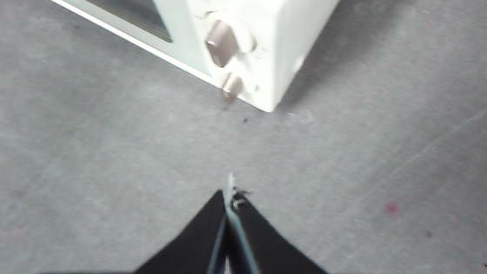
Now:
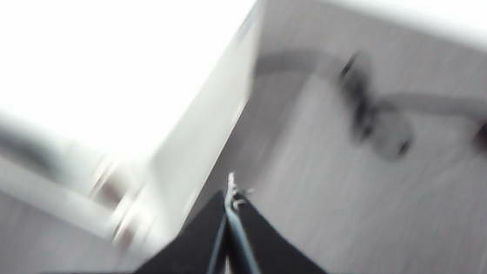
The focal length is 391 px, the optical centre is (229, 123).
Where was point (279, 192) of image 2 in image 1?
[394, 64]
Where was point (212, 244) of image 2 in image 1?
on the gripper
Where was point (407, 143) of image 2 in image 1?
out of view
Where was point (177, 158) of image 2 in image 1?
[297, 14]
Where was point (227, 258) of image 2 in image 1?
on the gripper
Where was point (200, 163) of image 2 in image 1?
[312, 25]
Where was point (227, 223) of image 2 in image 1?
on the gripper
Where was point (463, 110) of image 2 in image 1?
out of view
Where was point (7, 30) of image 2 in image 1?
out of view
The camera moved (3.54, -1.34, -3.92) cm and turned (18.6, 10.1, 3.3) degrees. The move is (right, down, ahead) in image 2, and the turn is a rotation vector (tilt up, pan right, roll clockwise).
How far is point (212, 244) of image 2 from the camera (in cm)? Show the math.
In image 1: it moves with the camera, so can't triangulate
Depth ≈ 9.1 cm
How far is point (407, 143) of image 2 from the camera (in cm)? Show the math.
In image 1: out of view, so can't triangulate
Depth ≈ 50.1 cm
